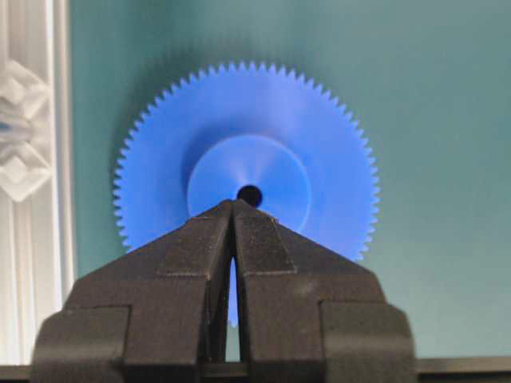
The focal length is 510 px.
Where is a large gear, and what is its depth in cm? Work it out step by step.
Location: (318, 144)
Endpoints: (121, 154), (373, 164)
Span in pixels = √((373 − 121)² + (164 − 154)²) = 252 px
Physical span ≈ 12.4 cm
Distance from the camera = focal length × physical span / span in pixels = 510 × 12.4 / 252 = 25.1 cm
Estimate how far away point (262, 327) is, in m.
0.088
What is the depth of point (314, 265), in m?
0.102
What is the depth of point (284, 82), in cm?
25.0
